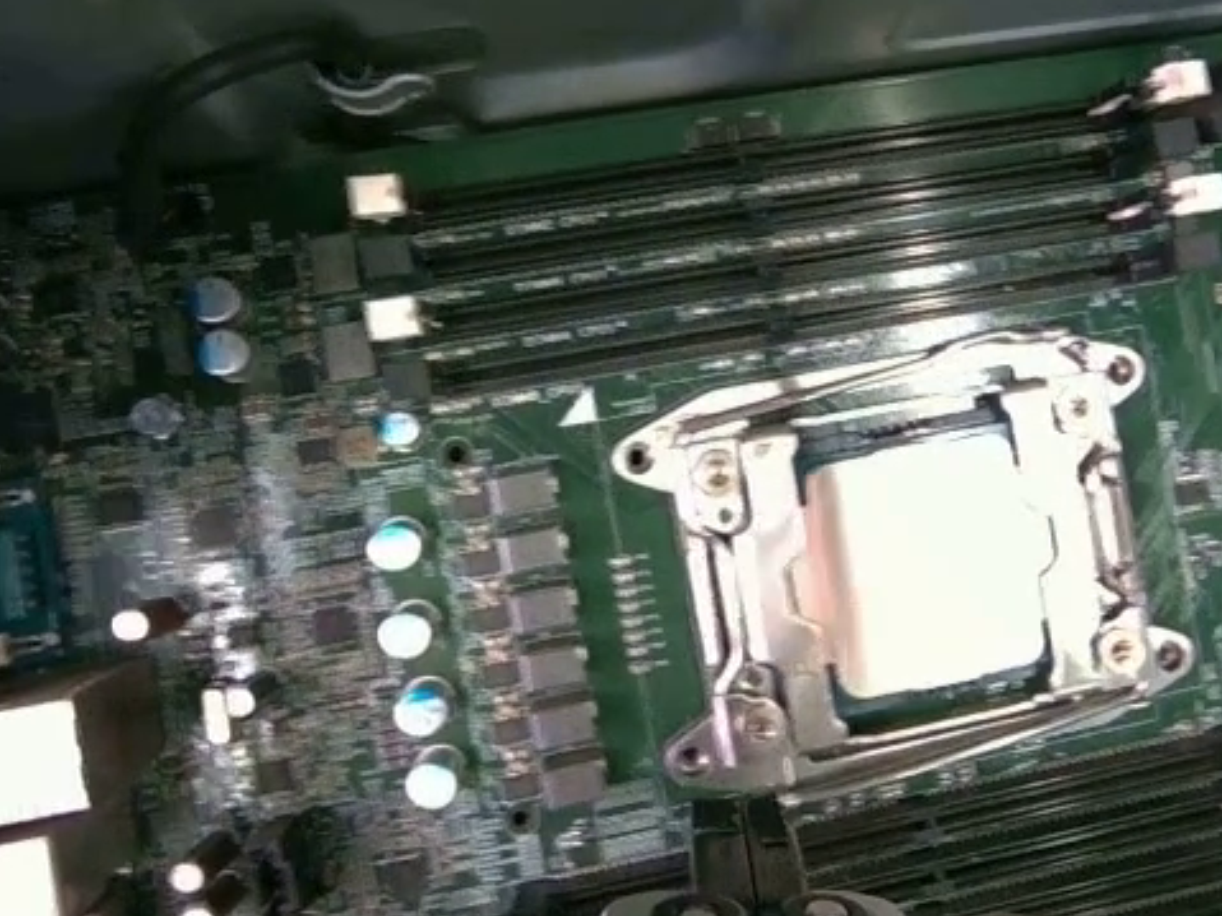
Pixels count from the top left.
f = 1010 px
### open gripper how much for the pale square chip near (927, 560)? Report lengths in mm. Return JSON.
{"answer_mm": 45}

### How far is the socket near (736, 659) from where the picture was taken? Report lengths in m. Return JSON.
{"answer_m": 0.180}

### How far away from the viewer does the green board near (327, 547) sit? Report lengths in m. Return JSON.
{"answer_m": 0.177}

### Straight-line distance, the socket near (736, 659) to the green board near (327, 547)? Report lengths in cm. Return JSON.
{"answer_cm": 7.5}

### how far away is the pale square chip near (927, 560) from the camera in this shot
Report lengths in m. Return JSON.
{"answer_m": 0.181}

